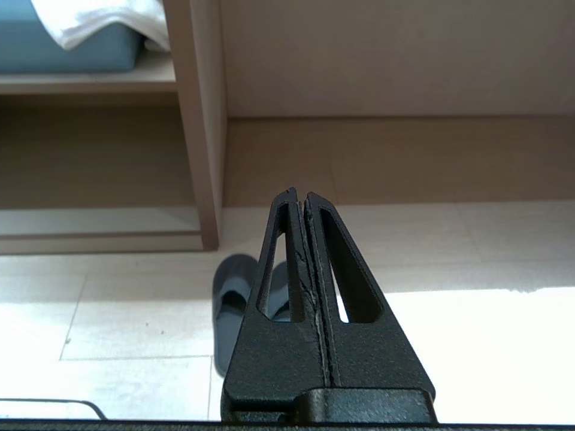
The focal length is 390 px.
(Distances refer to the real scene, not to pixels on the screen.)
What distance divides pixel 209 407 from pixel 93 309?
32.0 cm

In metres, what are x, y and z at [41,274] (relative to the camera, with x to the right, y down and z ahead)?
(-0.543, 0.130, 0.826)

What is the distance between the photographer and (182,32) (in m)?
0.52

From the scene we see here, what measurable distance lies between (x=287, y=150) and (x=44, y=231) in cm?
65.9

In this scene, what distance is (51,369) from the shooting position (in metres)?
0.70

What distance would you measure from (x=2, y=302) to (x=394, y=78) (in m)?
1.17

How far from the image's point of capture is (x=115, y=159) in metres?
0.96

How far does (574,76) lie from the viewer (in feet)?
3.97

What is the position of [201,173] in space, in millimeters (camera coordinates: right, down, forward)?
(-160, -78, 714)

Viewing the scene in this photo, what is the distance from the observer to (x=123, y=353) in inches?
28.51

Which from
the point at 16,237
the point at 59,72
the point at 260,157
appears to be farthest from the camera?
the point at 260,157

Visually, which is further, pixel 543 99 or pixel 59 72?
pixel 543 99

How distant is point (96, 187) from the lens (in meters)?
0.90

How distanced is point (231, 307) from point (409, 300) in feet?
1.24

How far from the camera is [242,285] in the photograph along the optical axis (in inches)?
29.79

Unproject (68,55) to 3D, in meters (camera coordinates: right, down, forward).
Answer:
(-0.326, -0.239, 0.558)

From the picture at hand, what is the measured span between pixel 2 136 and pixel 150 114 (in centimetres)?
39.3

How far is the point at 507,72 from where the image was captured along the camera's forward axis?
1.19 meters

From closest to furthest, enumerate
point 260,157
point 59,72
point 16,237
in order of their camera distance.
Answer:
point 59,72 < point 16,237 < point 260,157

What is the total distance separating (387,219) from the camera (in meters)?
0.98

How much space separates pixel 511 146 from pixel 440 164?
10.25 inches

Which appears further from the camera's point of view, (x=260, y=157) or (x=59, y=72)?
(x=260, y=157)

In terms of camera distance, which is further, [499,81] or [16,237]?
[499,81]
